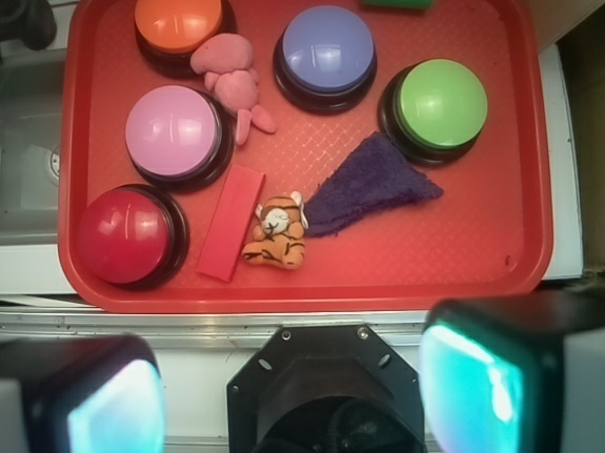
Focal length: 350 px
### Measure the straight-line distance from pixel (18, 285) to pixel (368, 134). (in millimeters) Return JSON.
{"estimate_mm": 326}

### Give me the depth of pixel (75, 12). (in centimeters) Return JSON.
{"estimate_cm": 27.5}

